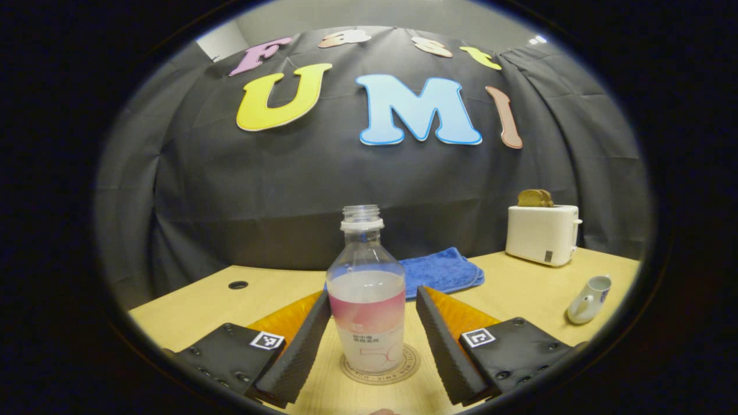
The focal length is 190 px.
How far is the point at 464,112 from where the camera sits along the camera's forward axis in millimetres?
477

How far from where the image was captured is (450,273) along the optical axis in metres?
0.363

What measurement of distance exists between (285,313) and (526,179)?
32.43 inches

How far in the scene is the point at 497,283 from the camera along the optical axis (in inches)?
12.24

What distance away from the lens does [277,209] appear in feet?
1.500

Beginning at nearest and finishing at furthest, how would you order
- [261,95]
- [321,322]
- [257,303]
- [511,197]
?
[321,322] → [257,303] → [261,95] → [511,197]

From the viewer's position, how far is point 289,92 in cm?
43.7

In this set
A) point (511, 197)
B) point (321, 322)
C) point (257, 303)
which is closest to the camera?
point (321, 322)

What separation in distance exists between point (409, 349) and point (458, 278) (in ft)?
0.721

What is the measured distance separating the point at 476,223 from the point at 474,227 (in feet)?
0.048

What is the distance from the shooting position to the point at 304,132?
0.451 metres

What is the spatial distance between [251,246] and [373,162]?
449mm

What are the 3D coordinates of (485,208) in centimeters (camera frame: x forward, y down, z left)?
(50.7, 0.4, -36.6)

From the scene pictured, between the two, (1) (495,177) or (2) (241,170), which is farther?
(1) (495,177)

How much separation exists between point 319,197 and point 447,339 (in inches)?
17.54

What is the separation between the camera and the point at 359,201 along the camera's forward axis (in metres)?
0.472

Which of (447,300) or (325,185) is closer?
(447,300)

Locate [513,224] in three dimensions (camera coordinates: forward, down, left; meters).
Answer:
(0.443, 0.057, -0.441)

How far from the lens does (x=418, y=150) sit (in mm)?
476

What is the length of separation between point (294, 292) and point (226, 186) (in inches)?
15.64

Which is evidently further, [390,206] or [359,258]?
[390,206]

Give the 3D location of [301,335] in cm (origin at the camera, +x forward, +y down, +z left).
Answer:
(7.6, 8.2, 3.8)

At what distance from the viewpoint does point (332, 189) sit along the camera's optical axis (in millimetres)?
466
